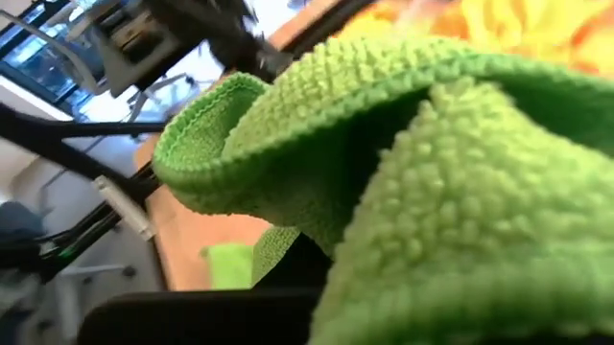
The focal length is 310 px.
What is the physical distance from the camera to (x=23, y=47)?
8.496 feet

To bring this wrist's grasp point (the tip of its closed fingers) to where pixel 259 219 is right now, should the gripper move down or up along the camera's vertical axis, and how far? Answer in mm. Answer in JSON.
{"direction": "down", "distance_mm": 60}

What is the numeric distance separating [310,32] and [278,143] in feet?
2.383

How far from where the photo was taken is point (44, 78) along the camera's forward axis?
2859 mm

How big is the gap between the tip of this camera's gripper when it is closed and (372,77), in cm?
6.1

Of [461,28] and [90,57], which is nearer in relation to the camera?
[461,28]

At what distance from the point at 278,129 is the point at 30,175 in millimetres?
4055

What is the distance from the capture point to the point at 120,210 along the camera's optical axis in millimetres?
607

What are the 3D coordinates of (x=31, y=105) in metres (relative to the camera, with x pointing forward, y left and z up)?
(2.877, 2.636, 0.631)

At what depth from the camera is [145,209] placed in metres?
0.664

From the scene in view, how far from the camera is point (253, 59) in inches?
25.21

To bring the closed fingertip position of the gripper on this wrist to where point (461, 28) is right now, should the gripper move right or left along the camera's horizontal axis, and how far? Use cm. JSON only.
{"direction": "right", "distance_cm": 17.5}

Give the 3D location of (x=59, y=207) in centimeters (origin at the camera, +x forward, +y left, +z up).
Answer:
(247.9, 204.9, -27.5)

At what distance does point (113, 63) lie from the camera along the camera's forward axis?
3.149 feet

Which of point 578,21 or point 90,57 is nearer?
point 578,21

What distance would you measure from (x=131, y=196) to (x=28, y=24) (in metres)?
2.714

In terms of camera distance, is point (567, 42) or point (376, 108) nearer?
point (376, 108)

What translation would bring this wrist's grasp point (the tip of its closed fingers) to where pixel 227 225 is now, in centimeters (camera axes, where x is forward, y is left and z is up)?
(43.8, 16.1, -7.4)

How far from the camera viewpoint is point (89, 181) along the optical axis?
23.38 inches

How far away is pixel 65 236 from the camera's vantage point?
69.7cm

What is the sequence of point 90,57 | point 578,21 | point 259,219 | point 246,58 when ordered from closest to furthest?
point 578,21 < point 259,219 < point 246,58 < point 90,57

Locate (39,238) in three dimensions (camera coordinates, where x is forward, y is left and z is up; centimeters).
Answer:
(67.7, 60.2, -14.3)

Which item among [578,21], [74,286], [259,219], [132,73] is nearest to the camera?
[578,21]

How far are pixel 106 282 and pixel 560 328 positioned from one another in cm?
224.5

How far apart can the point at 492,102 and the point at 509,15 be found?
1.359 feet

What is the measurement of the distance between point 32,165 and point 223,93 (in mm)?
4150

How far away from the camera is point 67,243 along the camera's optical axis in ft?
2.254
